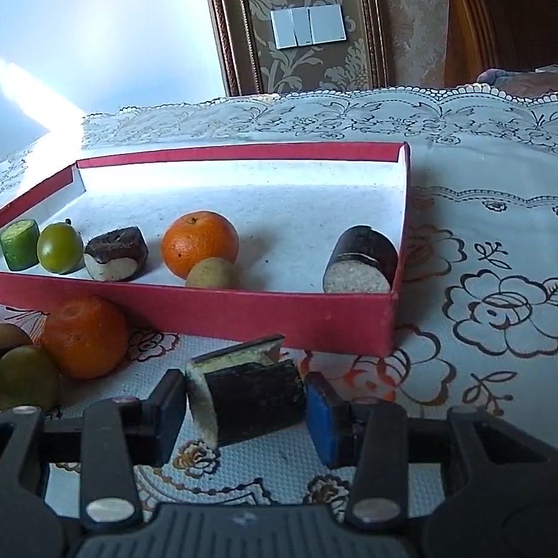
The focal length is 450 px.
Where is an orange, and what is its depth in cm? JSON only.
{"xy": [197, 237], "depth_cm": 24.1}
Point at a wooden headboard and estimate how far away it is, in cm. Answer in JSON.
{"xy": [522, 9], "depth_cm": 96.5}
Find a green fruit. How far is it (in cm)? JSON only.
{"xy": [25, 377], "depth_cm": 18.5}
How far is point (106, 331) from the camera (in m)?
0.200
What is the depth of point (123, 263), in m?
0.266
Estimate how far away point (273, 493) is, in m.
0.143
